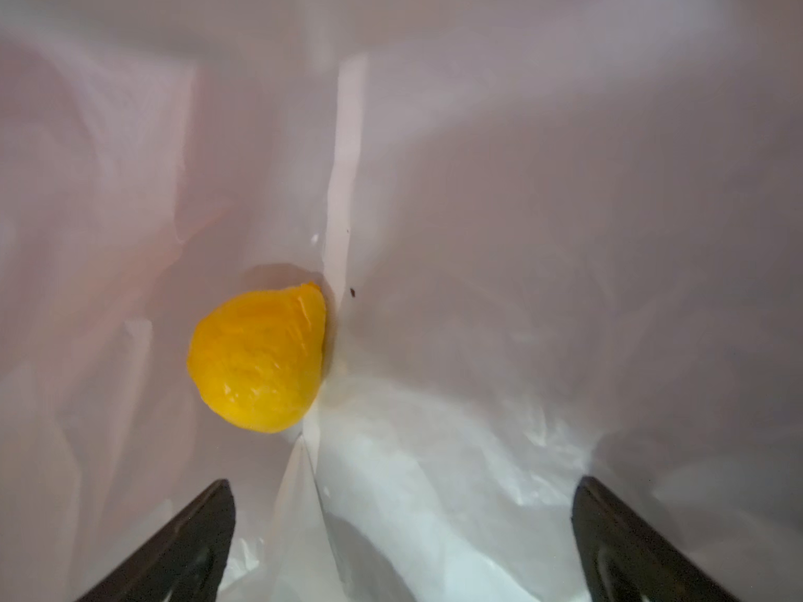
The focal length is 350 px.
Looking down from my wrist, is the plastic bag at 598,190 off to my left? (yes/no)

No.

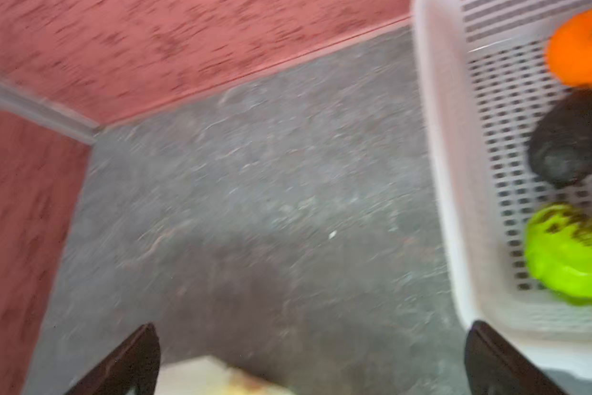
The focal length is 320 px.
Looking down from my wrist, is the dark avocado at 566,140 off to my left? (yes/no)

No.

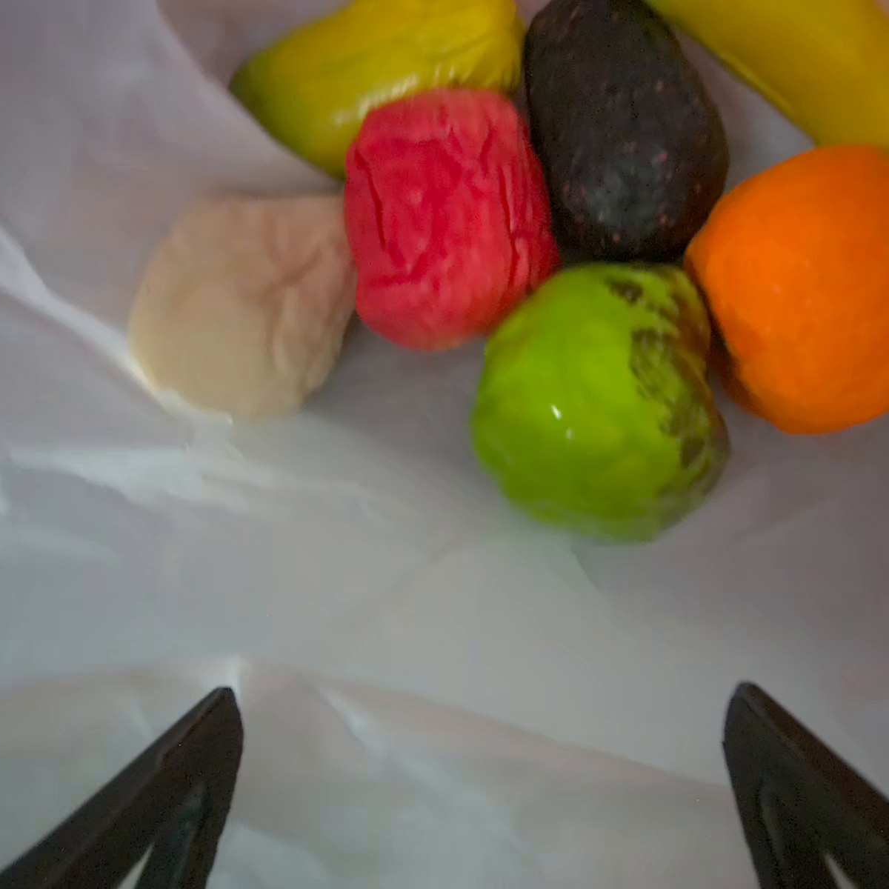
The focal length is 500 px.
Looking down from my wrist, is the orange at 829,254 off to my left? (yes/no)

No.

